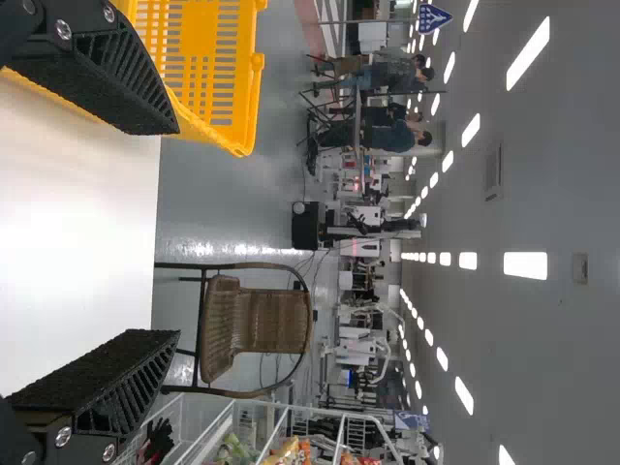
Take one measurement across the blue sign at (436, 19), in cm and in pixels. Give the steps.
Real size ≈ 46.7 cm
Opposite edges: (418, 19), (451, 19)
Size in the image = 451 − 418 = 33 px
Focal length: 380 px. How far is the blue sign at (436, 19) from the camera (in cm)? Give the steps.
Distance from the camera = focal length × real size ÷ size in the image = 380 × 46.7 ÷ 33 = 537.8 cm
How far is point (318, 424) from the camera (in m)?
4.147
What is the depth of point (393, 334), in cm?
949.1
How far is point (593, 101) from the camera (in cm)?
306.4
